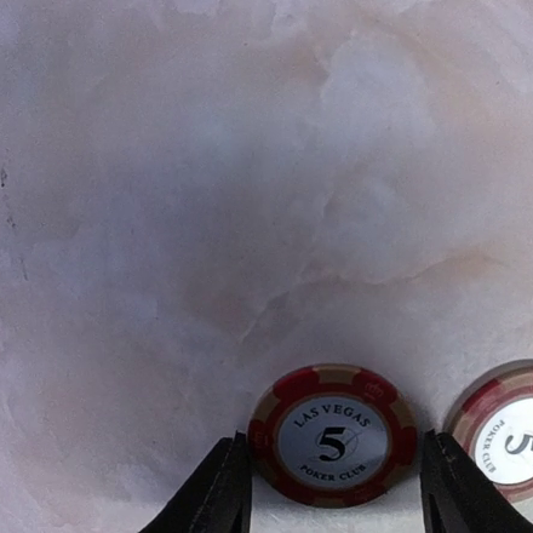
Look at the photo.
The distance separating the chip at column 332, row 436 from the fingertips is 0.6cm.
